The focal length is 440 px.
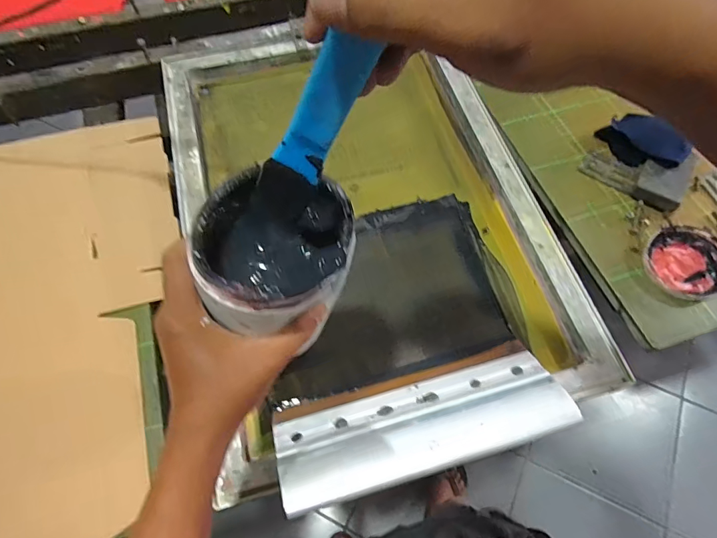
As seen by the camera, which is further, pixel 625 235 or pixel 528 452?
pixel 528 452

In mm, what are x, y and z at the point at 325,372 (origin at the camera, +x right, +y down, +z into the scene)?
(-39, 123, 523)

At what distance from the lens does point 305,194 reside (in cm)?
28.4

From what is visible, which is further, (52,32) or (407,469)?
(52,32)

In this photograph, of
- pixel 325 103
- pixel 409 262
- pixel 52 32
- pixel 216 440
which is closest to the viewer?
pixel 325 103

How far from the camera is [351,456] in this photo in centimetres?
42.5

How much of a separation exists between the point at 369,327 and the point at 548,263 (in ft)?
0.798

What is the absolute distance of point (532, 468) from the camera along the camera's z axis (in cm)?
131.2

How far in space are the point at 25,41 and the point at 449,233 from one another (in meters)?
0.810

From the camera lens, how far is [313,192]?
285 mm

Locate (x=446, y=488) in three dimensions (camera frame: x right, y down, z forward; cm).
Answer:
(23.7, 59.3, 119.3)

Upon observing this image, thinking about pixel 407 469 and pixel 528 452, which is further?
pixel 528 452

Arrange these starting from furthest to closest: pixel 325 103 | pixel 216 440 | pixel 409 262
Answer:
pixel 409 262 → pixel 216 440 → pixel 325 103

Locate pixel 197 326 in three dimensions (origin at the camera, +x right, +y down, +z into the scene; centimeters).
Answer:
(-10.2, 3.6, 27.9)

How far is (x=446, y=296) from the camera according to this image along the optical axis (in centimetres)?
56.5

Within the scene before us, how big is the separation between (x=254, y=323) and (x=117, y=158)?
55.2cm

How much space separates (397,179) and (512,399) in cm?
34.3

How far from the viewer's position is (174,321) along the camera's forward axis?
27.8 centimetres

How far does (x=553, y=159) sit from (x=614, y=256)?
0.177 metres

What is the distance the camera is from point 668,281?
0.577 meters

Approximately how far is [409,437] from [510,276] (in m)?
0.260

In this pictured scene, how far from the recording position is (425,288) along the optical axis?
0.570m

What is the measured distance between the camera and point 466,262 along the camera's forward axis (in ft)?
1.920
